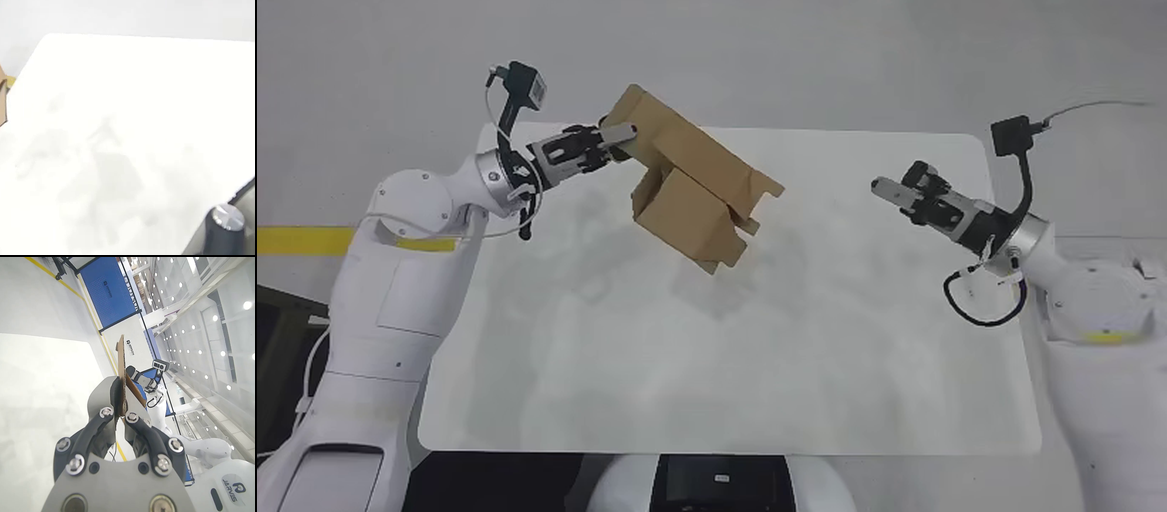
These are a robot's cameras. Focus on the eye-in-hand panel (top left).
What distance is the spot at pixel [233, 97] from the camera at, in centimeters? 39.6 centimeters, roughly.
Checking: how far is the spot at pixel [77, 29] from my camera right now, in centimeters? The depth is 187.4 centimeters.
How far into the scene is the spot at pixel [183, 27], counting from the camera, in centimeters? That's 141.3 centimeters.
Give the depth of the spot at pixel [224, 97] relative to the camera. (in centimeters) The spot at pixel [224, 97] sits about 40.2 centimeters away.
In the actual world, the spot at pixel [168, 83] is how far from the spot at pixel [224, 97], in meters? About 0.097 meters.
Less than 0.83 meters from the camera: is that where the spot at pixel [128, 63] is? Yes
